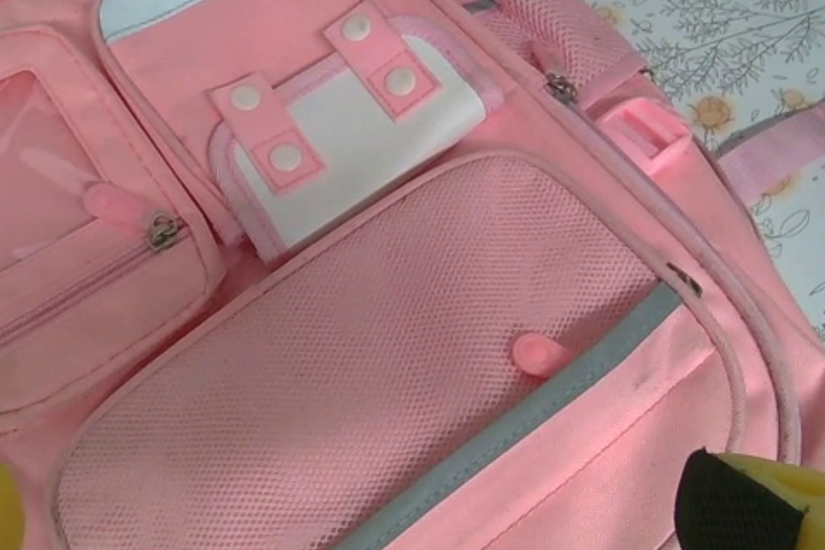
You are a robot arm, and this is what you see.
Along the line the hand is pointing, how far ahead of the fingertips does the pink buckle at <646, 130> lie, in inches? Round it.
approximately 8 in
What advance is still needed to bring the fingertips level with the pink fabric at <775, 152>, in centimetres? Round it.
approximately 25 cm
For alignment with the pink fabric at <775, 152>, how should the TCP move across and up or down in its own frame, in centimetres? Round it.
right 21 cm, down 3 cm
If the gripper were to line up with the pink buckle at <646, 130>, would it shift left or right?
right
